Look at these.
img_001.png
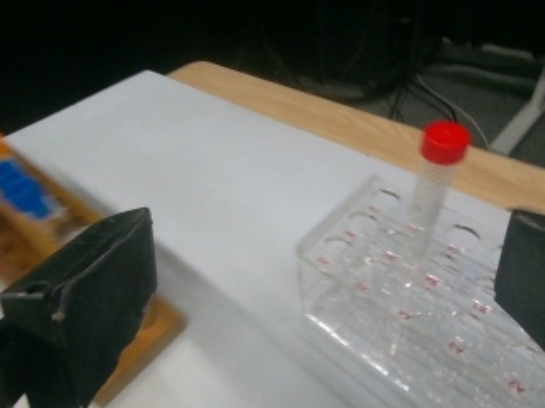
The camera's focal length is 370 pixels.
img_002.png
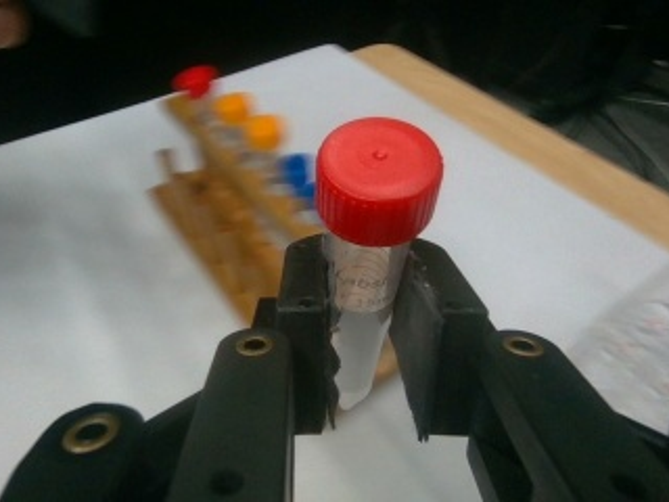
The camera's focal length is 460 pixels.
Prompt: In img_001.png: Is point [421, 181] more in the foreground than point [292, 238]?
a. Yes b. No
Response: a. Yes

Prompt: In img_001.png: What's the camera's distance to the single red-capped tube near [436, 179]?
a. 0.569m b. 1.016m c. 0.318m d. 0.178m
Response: d. 0.178m

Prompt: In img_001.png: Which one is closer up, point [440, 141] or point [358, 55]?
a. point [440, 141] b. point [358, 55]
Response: a. point [440, 141]

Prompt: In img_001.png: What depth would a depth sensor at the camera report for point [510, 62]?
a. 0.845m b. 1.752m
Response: b. 1.752m

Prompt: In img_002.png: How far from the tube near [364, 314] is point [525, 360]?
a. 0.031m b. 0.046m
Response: a. 0.031m

